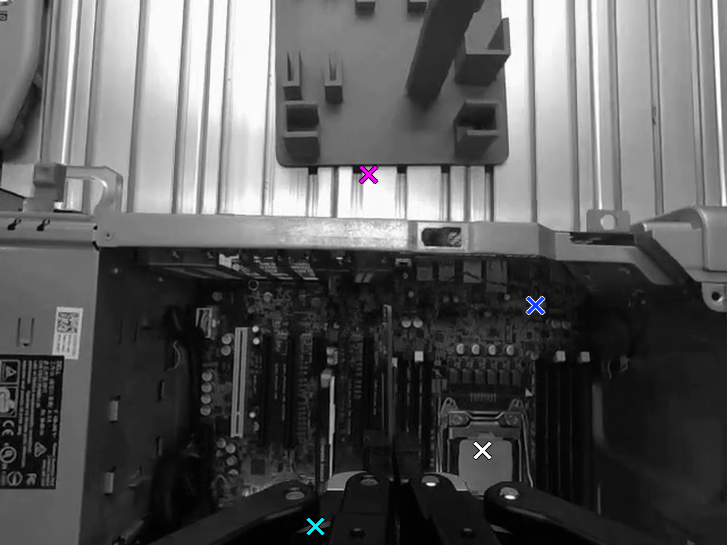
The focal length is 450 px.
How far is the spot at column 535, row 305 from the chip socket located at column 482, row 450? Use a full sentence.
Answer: The chip socket located at column 482, row 450 lies at a distance from the spot at column 535, row 305 of about 126 mm.
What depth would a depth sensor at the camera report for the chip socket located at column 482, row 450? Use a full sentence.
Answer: The depth of the chip socket located at column 482, row 450 is 359 mm.
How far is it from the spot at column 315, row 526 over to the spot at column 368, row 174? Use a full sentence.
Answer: The real-world distance between the spot at column 315, row 526 and the spot at column 368, row 174 is approximately 335 mm.
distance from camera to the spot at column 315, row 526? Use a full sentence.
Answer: The depth of the spot at column 315, row 526 is 104 mm.
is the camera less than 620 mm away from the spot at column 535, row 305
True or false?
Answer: true
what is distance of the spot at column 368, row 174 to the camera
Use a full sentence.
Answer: From the viewpoint of this photo, the spot at column 368, row 174 is 402 mm away.
